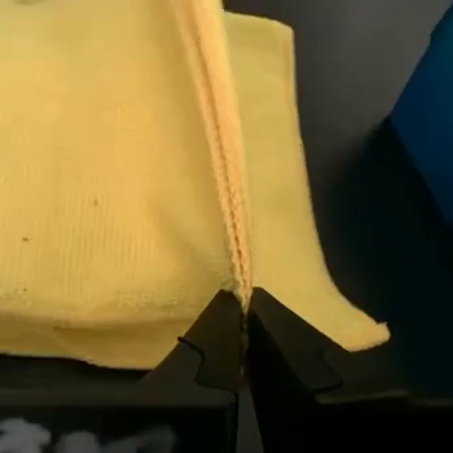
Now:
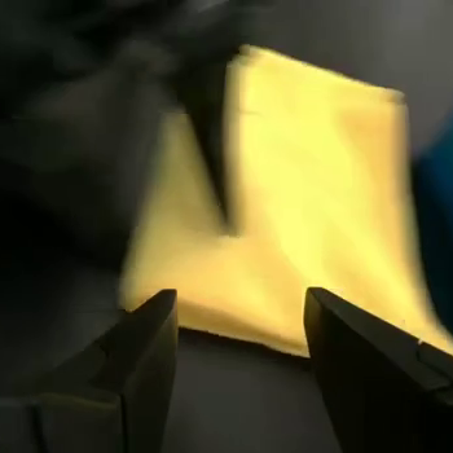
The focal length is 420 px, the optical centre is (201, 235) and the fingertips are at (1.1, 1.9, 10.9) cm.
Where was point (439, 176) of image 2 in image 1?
[408, 138]
